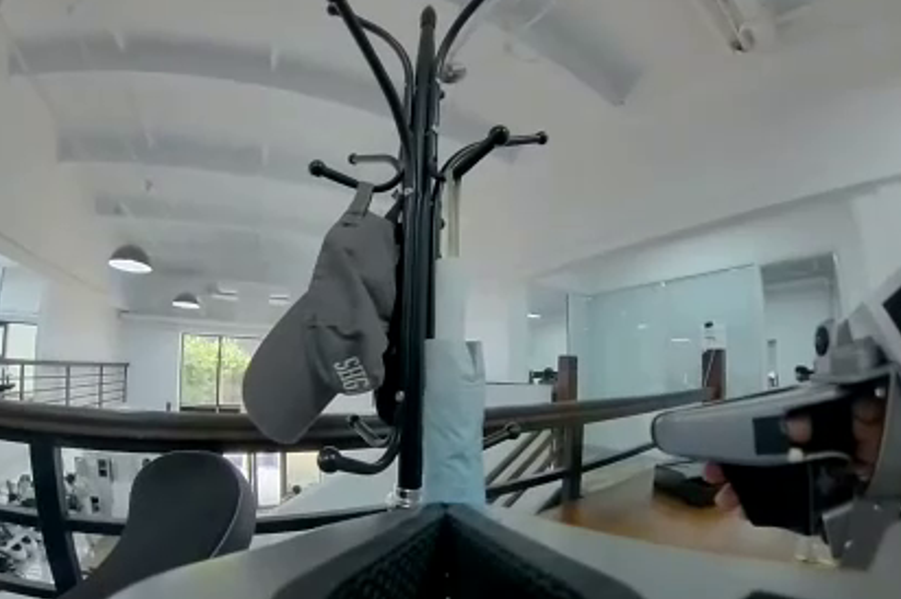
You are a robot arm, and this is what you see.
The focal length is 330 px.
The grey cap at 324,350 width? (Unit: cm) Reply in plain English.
Measured across, the grey cap at 324,350 comes to 10.1 cm.
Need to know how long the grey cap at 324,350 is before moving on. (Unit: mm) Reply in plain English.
Physically, the grey cap at 324,350 is about 253 mm in length.
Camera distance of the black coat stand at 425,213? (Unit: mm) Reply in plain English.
The black coat stand at 425,213 appears at a camera distance of 382 mm.
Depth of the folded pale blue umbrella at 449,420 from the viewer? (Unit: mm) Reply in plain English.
From where the picture was taken, the folded pale blue umbrella at 449,420 is about 296 mm away.
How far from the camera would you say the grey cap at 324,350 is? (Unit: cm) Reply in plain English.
Measured from the camera, the grey cap at 324,350 is 30.0 cm away.
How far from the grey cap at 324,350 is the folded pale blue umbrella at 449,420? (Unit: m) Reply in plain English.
In the real scene, the folded pale blue umbrella at 449,420 and the grey cap at 324,350 are separated by 0.133 m, point to point.
